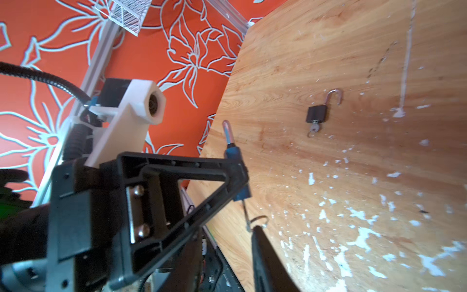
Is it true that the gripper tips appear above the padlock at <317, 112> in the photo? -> No.
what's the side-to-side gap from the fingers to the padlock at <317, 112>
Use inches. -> The sideways correction needed to align the end effector with the padlock at <317, 112> is 6.5 inches to the right.
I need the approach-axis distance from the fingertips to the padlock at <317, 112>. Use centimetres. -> To be level with the padlock at <317, 112>, the gripper must still advance 22.7 centimetres.
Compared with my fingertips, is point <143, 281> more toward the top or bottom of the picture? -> Point <143, 281> is nearer the bottom of the picture than the fingertips.
